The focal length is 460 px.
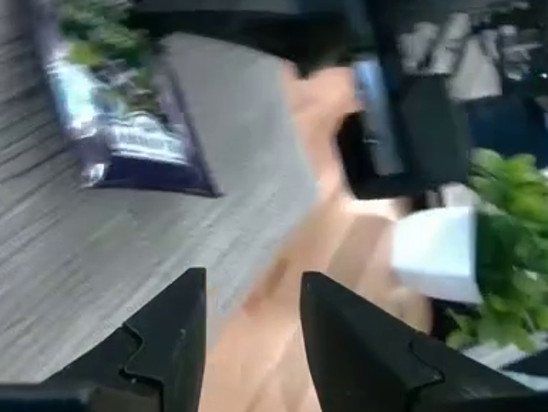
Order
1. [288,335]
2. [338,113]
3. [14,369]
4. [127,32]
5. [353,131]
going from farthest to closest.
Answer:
[338,113] → [288,335] → [353,131] → [127,32] → [14,369]

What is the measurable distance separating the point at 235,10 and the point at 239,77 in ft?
0.272

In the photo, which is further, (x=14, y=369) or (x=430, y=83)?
(x=430, y=83)

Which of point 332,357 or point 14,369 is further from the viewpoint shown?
point 14,369

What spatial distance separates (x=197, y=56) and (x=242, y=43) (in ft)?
0.121

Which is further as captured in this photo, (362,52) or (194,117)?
(194,117)

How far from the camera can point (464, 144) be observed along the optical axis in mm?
168

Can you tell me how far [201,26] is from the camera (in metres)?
0.170

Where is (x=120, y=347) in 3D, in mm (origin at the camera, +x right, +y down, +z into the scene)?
(-22, 20, 64)

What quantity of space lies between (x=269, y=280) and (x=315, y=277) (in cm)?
16.2

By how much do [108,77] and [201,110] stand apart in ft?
0.243

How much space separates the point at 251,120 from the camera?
25.4cm

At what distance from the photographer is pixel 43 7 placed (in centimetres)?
13.3

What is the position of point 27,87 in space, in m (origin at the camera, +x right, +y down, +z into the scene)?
(-0.077, -0.037, 0.136)

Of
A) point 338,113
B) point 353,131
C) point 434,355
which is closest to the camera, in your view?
point 434,355

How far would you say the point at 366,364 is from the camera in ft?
0.245

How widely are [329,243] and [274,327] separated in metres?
0.098

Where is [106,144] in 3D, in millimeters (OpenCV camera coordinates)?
(-49, -18, 129)

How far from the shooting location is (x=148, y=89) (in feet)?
0.516

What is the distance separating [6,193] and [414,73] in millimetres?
144

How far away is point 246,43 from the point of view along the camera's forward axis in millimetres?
187

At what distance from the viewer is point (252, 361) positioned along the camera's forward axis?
0.789ft

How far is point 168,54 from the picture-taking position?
0.642 ft
